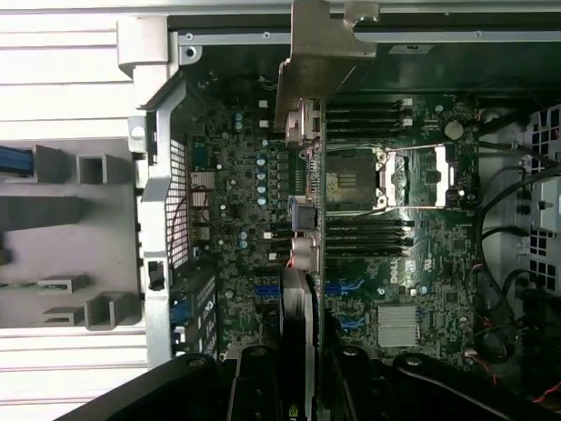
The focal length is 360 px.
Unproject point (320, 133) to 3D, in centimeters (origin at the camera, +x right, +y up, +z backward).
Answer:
(1.5, 2.8, -13.3)

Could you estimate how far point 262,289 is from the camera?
0.384 metres

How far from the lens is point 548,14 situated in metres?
0.229

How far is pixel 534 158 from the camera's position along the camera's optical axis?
38.4 centimetres

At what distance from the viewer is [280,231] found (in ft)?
1.242

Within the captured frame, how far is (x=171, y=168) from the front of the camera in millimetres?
248

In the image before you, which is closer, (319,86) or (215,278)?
(319,86)

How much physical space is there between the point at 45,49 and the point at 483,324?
0.569 metres

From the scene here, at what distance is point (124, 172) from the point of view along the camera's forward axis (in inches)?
15.41

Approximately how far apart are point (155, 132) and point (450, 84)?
0.279 m

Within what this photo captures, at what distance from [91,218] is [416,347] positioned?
0.387 meters

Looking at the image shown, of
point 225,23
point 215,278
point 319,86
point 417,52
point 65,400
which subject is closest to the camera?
point 319,86

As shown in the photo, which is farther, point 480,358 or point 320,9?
point 480,358

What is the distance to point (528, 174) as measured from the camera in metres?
0.387

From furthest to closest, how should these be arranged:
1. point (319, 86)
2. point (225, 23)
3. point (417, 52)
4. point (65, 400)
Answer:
point (65, 400) > point (417, 52) > point (225, 23) > point (319, 86)

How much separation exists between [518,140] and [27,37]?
1.830 feet

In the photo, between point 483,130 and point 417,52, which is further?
point 483,130

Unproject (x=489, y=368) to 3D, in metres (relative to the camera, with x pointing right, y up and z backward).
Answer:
(0.227, -0.172, -0.380)

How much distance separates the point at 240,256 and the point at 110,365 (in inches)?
7.92

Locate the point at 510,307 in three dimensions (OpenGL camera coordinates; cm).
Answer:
(23.7, -10.0, -36.2)

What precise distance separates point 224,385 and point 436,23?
24.3 centimetres

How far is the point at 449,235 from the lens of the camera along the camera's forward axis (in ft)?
1.258

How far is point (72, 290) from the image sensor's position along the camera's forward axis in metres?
0.376
